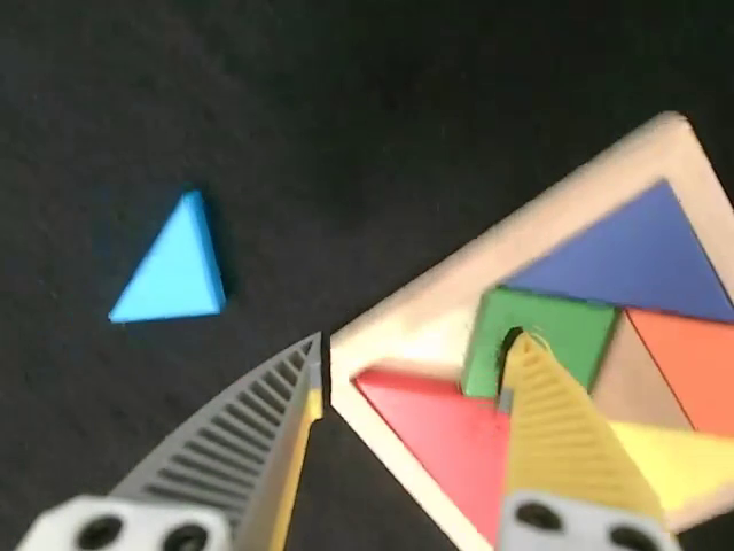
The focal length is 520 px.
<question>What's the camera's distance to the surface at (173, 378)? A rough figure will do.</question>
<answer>17cm</answer>
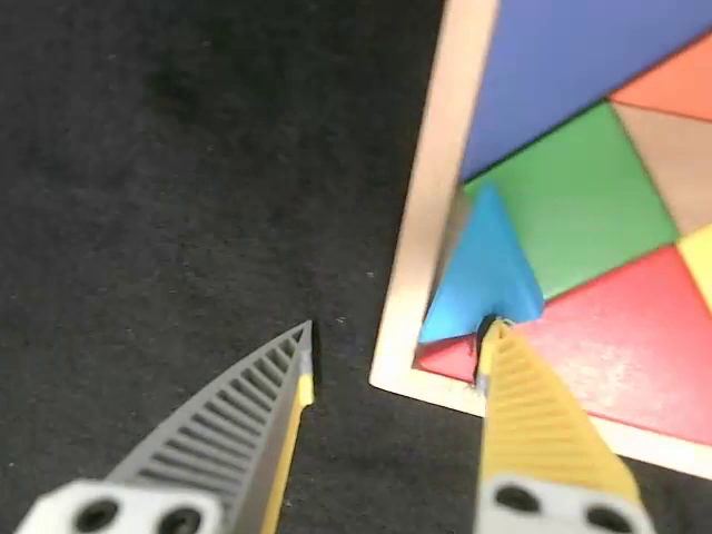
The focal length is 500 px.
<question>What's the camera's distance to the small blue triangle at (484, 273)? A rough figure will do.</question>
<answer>13cm</answer>
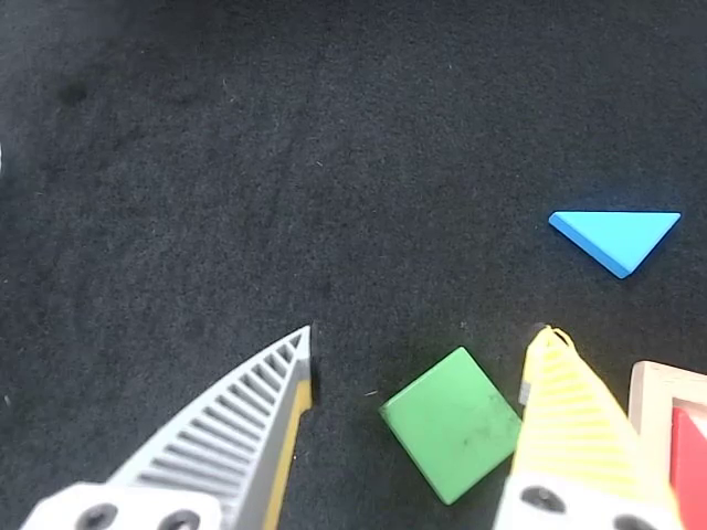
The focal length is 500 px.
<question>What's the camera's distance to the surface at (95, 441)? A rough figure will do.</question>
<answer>17cm</answer>
